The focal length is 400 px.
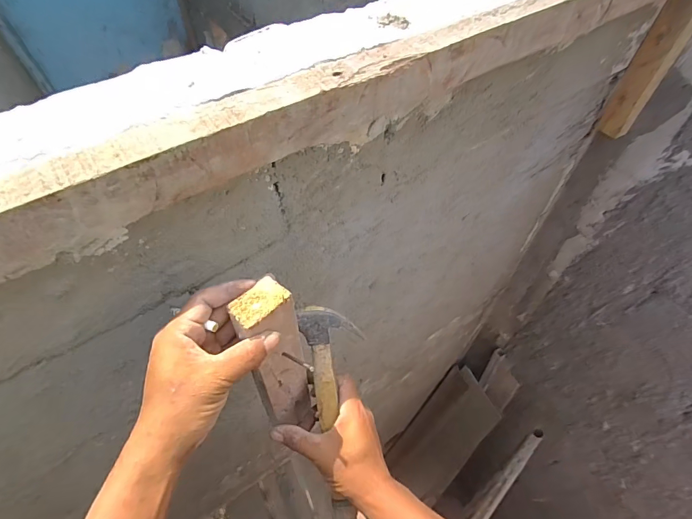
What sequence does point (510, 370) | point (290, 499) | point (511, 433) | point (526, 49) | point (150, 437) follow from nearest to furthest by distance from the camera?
point (150, 437) < point (526, 49) < point (290, 499) < point (510, 370) < point (511, 433)

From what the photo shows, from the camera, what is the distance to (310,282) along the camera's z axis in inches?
23.54

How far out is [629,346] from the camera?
3.427 feet

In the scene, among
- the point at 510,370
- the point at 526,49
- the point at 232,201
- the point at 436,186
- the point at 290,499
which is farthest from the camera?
the point at 510,370

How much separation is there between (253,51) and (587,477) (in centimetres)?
195.6

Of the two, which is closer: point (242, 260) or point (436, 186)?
point (242, 260)

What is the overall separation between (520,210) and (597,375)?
636 mm

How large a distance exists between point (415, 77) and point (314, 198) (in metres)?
0.174

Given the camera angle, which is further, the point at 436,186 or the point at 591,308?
the point at 591,308

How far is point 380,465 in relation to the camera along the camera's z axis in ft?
1.407

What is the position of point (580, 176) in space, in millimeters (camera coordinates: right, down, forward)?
(554, -196, 943)

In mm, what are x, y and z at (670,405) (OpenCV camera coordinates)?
(848, 381, 1040)

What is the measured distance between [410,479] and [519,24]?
2.526 meters

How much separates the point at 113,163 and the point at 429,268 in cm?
66.7

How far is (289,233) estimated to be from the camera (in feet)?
1.628

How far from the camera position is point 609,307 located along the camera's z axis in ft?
3.418

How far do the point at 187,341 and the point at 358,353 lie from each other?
0.704 m

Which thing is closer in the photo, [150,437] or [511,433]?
[150,437]

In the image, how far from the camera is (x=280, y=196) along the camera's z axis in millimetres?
442

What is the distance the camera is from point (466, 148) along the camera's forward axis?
23.58 inches

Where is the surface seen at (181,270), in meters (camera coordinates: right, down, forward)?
(-0.177, 0.012, 0.429)

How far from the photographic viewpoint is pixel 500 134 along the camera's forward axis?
2.052ft

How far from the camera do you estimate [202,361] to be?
1.023ft
